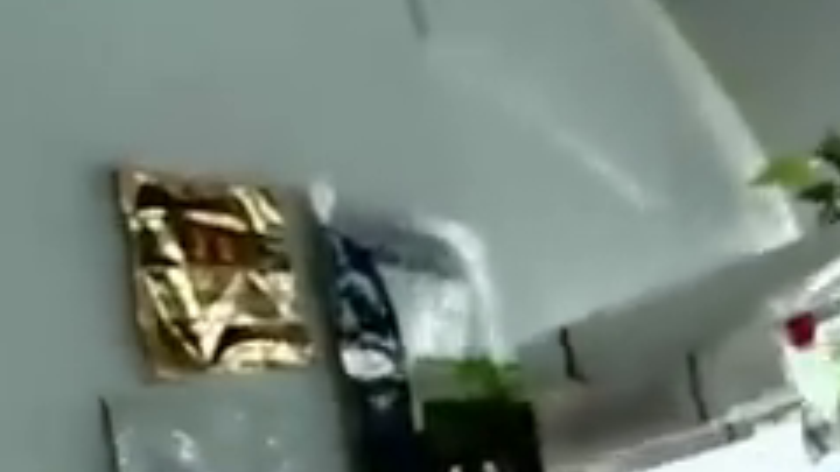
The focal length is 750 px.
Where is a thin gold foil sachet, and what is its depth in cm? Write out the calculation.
Pixel: (211, 253)
Endpoints: (203, 179), (231, 373)
Apparent size = sqrt((231 - 203)**2 + (373 - 179)**2) = 196 px
Physical size ~ 6.1 cm
Depth = focal length * physical size / apparent size = 750 * 6.1 / 196 = 23.3 cm
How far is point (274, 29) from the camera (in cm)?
28.6
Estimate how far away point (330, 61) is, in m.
0.307
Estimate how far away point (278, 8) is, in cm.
29.2
